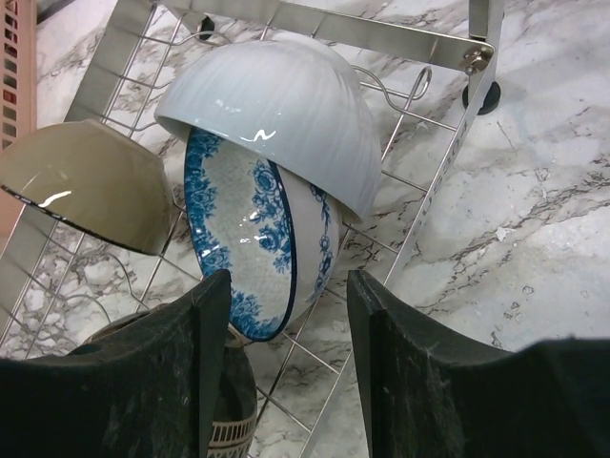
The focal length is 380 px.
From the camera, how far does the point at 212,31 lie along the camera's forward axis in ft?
1.150

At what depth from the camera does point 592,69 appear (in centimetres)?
22.9

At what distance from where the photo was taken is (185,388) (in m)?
0.086

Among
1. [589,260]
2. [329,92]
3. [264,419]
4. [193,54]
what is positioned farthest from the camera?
[193,54]

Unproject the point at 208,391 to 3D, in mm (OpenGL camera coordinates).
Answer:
(-28, -46, -106)

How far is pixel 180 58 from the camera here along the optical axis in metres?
0.362

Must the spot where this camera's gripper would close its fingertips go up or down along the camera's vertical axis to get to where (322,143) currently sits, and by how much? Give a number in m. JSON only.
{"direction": "up", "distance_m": 0.052}

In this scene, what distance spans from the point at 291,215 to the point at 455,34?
212 millimetres

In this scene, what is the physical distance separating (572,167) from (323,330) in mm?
189

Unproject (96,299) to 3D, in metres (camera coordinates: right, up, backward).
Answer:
(-0.199, -0.065, -0.353)

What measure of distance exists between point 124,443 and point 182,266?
27.0 centimetres

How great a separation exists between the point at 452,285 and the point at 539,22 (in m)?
0.183

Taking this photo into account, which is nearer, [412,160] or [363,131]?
[363,131]

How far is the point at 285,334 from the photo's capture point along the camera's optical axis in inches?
10.83

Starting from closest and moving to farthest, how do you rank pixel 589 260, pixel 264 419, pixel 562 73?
pixel 589 260 → pixel 562 73 → pixel 264 419

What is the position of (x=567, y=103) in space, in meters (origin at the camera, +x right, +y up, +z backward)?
(0.162, 0.079, -0.231)

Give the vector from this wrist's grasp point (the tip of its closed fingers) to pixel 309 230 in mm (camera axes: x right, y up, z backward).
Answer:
(8, 18, -1)

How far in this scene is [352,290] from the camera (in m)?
0.130

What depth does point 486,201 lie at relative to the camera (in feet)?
0.786

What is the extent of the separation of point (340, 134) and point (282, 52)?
4.3 cm

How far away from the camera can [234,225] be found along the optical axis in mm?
235

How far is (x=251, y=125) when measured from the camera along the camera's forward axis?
0.461ft

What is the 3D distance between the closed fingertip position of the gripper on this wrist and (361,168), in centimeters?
5.5

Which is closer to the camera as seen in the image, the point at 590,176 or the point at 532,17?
the point at 590,176

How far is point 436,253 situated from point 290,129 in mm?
148

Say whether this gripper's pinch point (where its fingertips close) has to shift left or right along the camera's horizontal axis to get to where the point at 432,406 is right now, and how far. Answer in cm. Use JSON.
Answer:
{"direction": "right", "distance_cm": 2.6}

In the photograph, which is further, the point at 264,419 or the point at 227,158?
the point at 264,419
